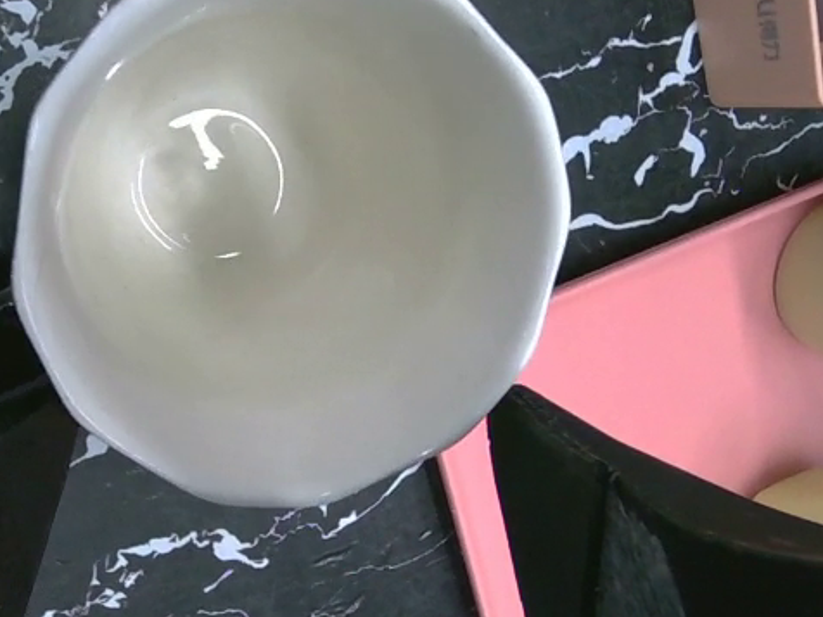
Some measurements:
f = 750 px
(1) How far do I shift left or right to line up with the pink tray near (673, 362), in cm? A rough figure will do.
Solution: About 14 cm to the right.
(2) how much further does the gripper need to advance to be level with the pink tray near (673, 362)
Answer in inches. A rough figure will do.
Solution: The pink tray near (673, 362): 3 in.
